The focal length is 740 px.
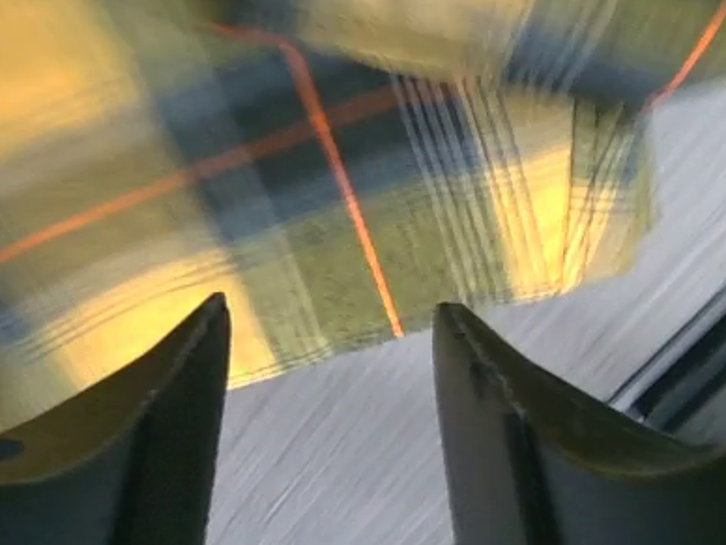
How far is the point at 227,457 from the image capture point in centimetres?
34.6

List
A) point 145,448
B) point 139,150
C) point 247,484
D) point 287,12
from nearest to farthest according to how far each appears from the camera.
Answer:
1. point 145,448
2. point 287,12
3. point 139,150
4. point 247,484

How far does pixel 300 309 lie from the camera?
0.764 feet

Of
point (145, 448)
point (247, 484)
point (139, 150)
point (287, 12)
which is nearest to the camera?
point (145, 448)

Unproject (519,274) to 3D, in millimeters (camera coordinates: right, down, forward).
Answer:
(48, 0, 228)

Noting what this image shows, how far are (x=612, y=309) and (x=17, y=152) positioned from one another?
254mm

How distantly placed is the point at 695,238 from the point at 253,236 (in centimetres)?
20.2

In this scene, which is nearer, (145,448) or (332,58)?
(145,448)

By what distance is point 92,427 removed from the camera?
8.3 cm

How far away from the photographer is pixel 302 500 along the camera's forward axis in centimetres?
37.9

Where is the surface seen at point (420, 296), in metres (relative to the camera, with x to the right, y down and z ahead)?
(0.018, 0.007, 0.232)

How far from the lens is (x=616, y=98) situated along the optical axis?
0.636ft

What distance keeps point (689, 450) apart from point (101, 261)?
0.190 meters

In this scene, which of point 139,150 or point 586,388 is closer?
point 139,150

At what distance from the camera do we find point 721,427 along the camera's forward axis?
40.0cm

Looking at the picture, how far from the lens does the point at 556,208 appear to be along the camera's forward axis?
8.59 inches

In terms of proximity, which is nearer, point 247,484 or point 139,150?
point 139,150

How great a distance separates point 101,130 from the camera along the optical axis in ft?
0.689

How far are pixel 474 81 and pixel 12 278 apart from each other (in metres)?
0.155

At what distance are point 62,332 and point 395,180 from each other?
11.7 cm

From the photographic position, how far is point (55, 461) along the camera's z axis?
0.070m

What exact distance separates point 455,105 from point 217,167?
0.072 meters

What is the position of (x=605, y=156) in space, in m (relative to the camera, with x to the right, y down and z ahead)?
(0.070, -0.034, 0.210)
